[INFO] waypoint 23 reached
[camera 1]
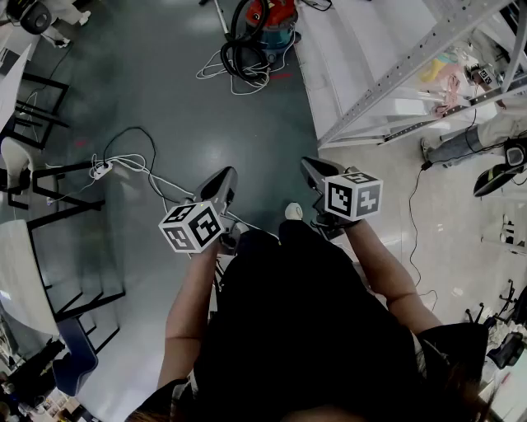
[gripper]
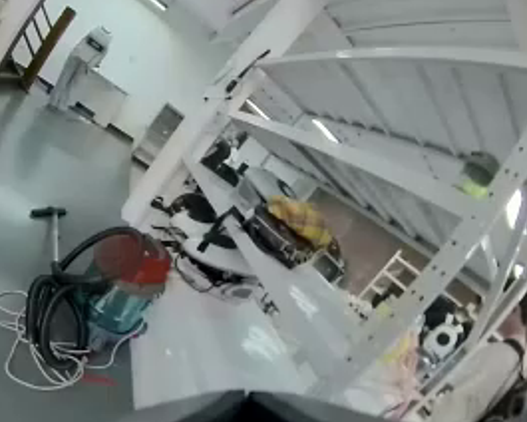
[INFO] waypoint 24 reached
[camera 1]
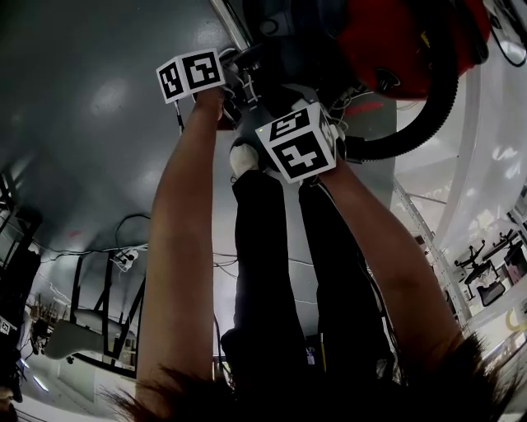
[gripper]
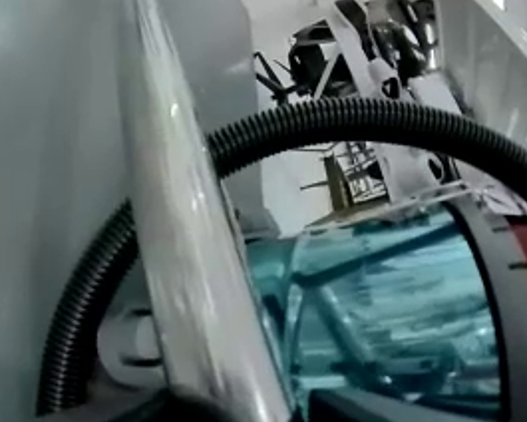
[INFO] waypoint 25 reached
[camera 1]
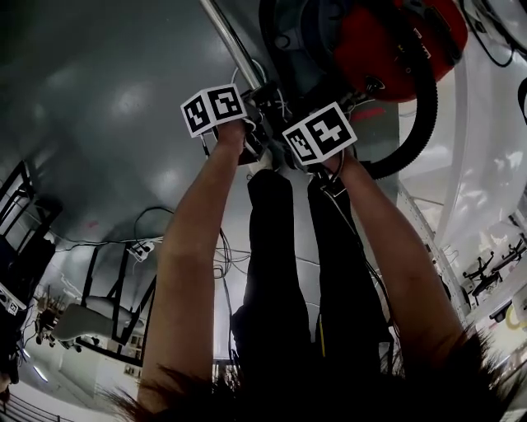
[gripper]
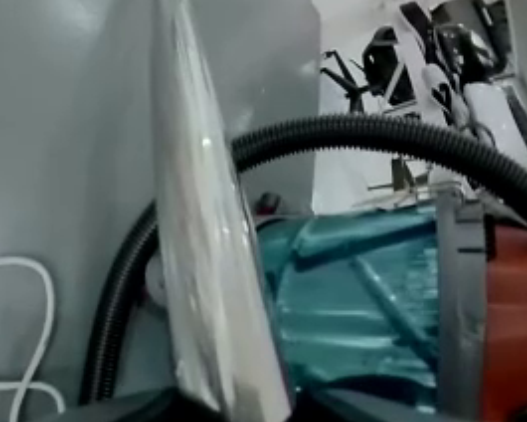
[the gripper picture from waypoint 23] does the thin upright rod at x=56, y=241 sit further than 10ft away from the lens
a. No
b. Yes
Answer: a
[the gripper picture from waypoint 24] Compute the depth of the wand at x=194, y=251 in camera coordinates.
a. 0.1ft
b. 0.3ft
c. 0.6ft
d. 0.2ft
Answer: b
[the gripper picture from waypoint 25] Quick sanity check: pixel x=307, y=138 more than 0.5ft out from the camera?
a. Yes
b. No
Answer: a
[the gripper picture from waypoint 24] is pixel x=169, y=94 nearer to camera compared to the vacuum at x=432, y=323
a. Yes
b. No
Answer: a
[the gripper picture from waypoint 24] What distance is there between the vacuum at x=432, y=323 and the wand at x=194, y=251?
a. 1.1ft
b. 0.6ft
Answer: b
